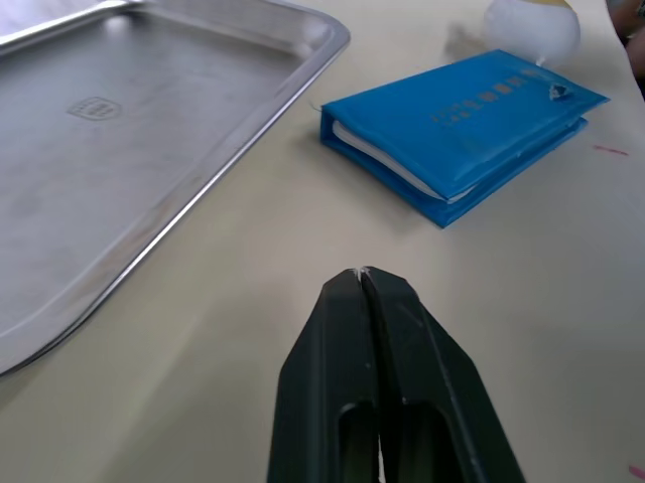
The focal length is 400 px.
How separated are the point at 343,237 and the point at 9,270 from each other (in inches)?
4.56

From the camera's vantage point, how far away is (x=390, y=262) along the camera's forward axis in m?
0.15

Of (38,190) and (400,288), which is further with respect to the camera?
(38,190)

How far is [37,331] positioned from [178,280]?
4.2 centimetres

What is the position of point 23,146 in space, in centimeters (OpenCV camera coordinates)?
(-13.6, -4.4, 17.7)

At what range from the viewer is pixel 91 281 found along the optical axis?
11.2cm

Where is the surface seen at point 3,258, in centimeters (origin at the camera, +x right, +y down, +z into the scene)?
(-10.8, 0.5, 13.2)

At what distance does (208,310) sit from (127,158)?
3.67 inches

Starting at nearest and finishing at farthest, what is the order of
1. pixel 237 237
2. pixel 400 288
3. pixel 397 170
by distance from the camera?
pixel 400 288
pixel 237 237
pixel 397 170

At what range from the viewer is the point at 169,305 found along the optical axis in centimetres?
12.7

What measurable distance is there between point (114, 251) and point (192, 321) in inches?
1.27

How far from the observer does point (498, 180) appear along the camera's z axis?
0.639 feet

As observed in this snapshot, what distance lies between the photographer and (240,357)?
119mm

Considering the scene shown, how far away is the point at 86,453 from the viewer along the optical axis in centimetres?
9.7

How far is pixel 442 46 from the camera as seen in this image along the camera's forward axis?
31.8 cm

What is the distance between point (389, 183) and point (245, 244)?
74mm

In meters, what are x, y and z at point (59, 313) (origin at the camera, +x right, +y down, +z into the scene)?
(-0.070, 0.019, 0.104)

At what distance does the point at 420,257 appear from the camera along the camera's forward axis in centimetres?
15.8

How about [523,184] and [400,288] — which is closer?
[400,288]

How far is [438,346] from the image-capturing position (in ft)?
0.22

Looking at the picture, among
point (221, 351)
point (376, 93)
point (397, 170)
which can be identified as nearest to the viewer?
point (221, 351)

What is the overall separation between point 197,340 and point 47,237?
0.07 m

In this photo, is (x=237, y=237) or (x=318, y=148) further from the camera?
(x=318, y=148)
